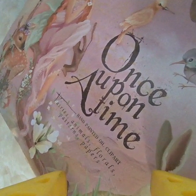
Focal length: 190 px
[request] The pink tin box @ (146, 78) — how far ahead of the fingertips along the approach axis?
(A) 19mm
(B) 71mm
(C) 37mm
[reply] C
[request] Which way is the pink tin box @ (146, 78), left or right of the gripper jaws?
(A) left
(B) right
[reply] B
